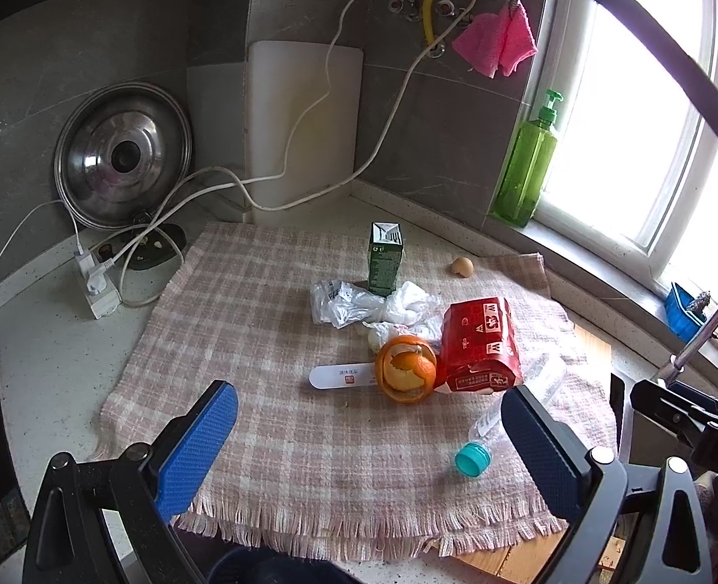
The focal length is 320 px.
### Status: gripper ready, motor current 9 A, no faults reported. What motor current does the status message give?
9 A

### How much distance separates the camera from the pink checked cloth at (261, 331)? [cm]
39.9 cm

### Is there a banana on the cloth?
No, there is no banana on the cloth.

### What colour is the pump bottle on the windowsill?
The pump bottle is green.

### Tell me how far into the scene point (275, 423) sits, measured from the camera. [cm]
30.7 cm

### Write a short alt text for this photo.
Food packaging and other litter lie on a checked cloth on a kitchen counter, with a gripper's jaws in front.

